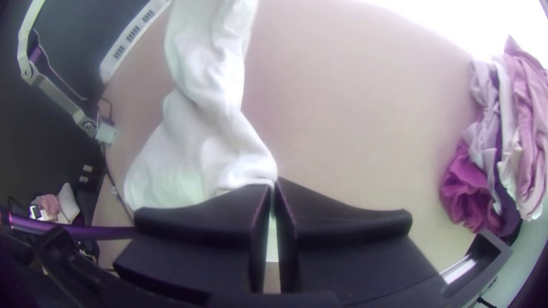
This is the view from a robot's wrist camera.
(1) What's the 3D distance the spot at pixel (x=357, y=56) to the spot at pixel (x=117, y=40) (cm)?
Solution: about 117.8 centimeters
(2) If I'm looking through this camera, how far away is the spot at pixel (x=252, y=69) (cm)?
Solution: about 36.4 centimeters
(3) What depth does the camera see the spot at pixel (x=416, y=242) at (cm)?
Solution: about 19.6 centimeters
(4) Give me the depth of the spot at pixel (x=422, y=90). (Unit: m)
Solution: about 0.263 meters
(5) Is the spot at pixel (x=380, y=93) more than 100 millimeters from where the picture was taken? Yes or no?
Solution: yes
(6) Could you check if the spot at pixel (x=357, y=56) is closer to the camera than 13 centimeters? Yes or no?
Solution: no
